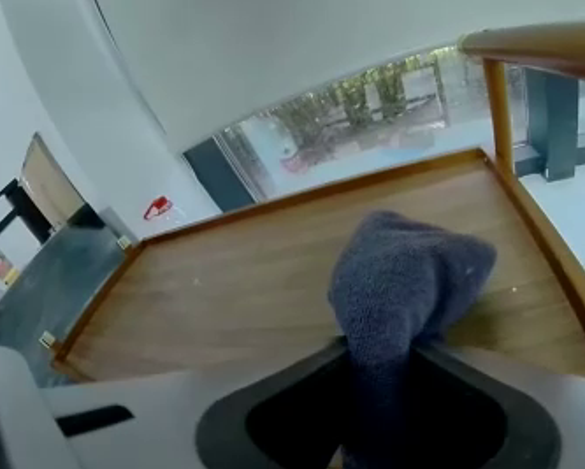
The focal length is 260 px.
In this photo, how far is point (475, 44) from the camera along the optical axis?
0.531ft

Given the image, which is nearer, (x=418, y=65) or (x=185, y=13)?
(x=185, y=13)

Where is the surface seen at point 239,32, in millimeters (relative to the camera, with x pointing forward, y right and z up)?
(440, -125, 368)

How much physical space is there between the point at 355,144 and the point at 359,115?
0.368 ft

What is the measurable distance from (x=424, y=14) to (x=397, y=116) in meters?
0.47

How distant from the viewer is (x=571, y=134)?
31.7 centimetres

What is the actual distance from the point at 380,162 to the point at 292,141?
346 millimetres

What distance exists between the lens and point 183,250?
1.489ft

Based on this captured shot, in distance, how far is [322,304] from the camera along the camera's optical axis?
0.22 m

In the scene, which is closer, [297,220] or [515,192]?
[515,192]

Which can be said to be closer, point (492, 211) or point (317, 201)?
point (492, 211)

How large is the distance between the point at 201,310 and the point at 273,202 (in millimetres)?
169

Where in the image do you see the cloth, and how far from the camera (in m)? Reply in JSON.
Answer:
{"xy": [401, 281], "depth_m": 0.093}

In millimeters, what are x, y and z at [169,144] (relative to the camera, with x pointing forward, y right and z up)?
(702, -334, 225)

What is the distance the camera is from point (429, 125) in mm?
703

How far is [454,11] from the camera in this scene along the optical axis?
27.2 cm

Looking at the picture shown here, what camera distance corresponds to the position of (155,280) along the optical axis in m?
0.43

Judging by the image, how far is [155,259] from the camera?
1.618 feet
